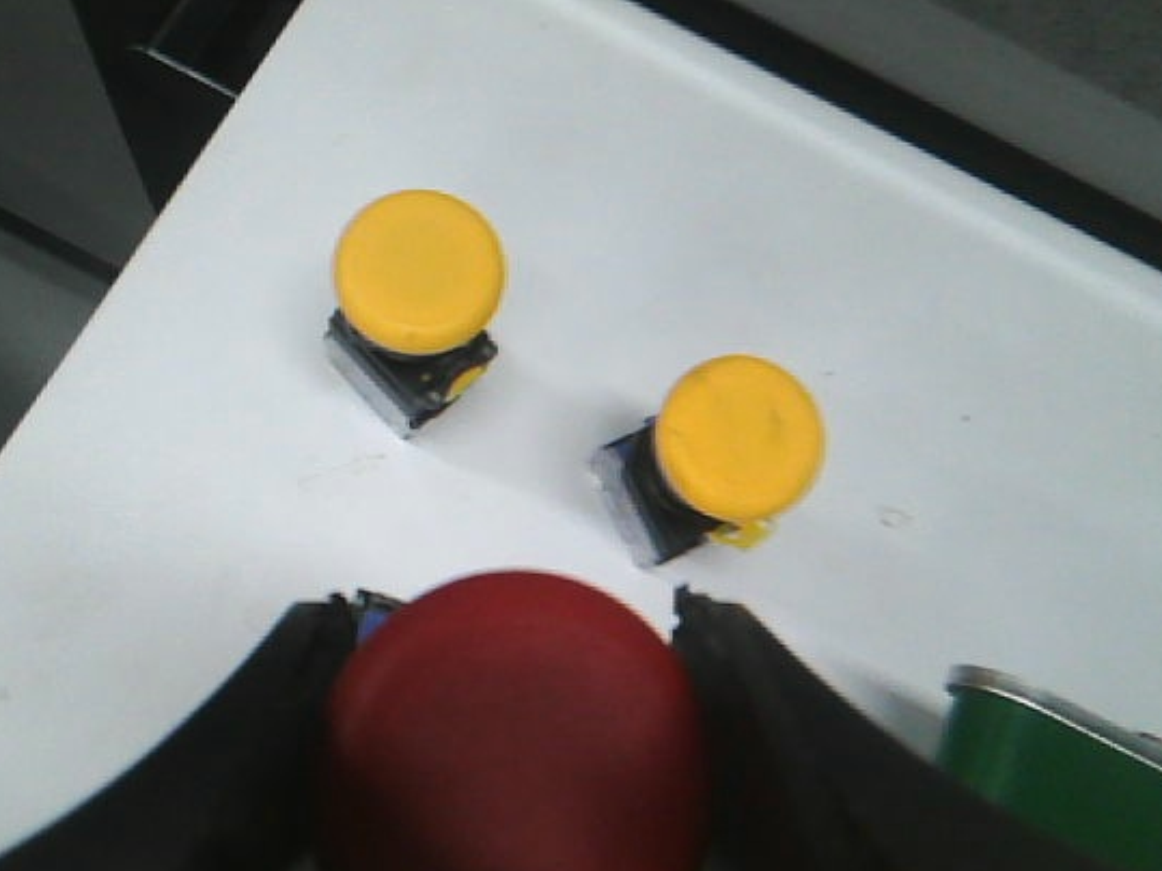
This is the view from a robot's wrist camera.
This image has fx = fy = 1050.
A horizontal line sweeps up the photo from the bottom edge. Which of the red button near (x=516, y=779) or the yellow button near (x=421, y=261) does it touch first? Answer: the red button
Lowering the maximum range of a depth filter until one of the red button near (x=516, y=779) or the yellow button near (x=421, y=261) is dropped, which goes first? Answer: the yellow button
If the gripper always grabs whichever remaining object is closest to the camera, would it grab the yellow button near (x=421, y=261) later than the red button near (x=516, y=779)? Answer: yes
